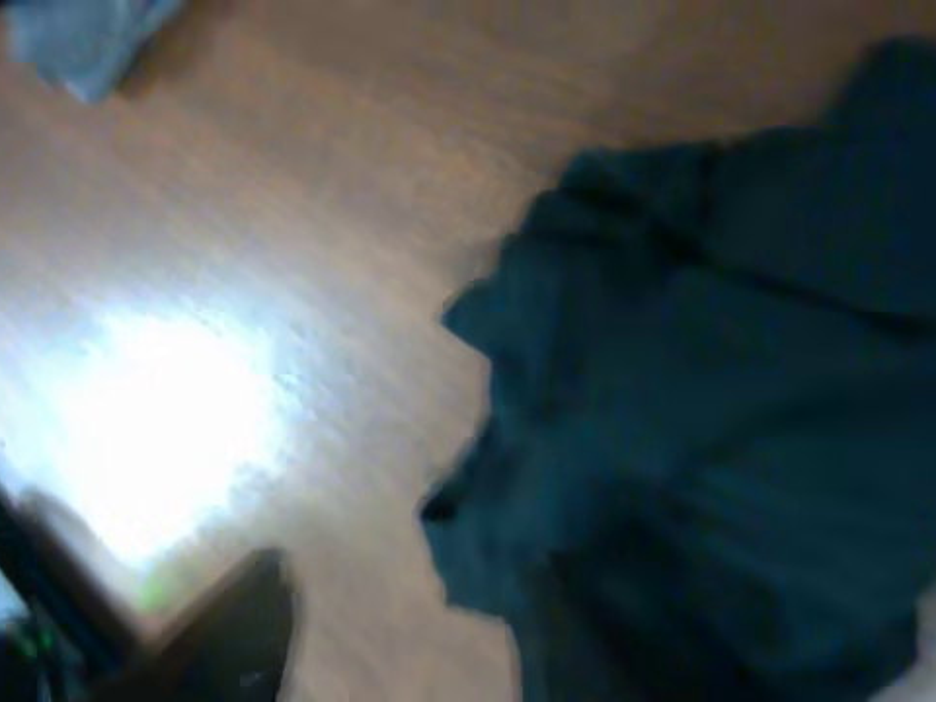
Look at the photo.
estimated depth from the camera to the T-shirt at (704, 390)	192 mm
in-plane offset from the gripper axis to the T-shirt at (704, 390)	right 91 mm, down 21 mm
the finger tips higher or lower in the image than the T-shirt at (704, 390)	lower
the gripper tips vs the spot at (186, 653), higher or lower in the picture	higher
